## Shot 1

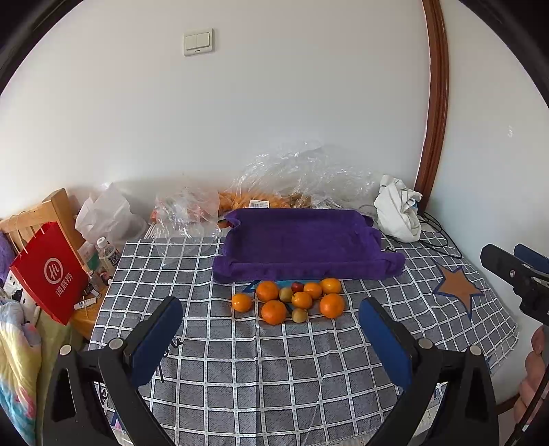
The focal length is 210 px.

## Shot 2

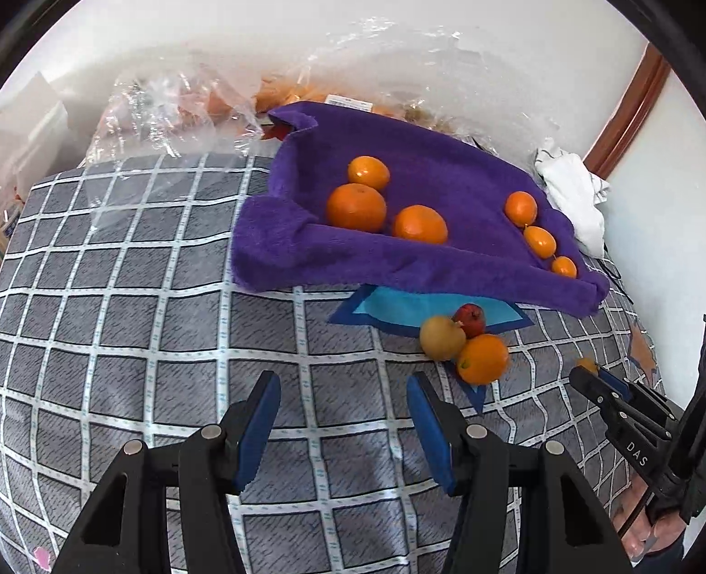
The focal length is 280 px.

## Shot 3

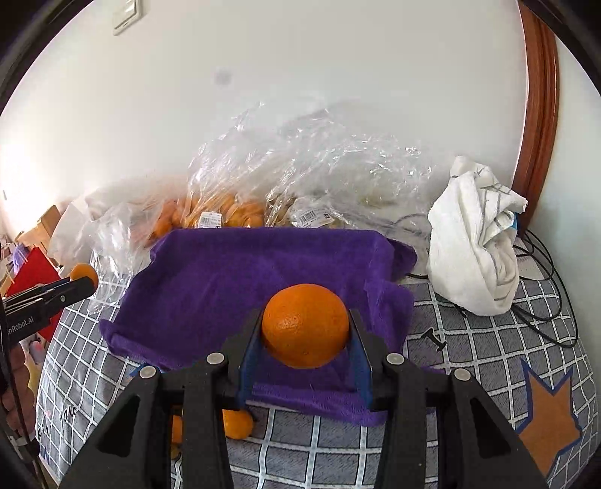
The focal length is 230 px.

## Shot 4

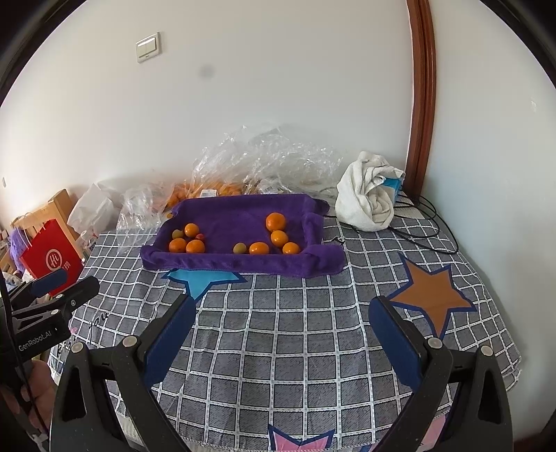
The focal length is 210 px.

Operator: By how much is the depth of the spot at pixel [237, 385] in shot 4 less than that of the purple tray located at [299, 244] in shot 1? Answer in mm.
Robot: 260 millimeters.
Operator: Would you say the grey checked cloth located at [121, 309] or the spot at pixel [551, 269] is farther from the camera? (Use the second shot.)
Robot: The spot at pixel [551, 269].
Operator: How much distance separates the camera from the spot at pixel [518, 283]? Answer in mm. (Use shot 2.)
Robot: 195 millimeters.
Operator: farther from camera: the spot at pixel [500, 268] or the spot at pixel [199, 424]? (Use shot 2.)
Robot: The spot at pixel [500, 268].
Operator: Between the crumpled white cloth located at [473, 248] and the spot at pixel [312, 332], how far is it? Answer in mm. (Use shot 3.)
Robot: 213 millimeters.
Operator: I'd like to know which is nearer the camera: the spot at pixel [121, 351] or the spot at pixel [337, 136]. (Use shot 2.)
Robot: The spot at pixel [121, 351].
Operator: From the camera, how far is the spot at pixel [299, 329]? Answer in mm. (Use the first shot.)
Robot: 318 millimeters.
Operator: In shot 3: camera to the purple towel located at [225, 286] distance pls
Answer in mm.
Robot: 292 millimeters.
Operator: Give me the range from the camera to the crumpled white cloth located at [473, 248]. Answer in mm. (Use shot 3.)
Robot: 202 millimeters.
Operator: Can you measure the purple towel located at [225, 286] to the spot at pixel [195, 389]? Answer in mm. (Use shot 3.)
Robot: 243 millimeters.
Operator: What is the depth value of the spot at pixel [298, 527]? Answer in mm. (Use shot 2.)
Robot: 90 millimeters.
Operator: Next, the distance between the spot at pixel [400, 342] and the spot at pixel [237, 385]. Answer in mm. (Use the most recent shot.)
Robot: 237 millimeters.
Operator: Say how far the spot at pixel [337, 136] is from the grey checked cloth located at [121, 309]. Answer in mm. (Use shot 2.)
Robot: 252 millimeters.
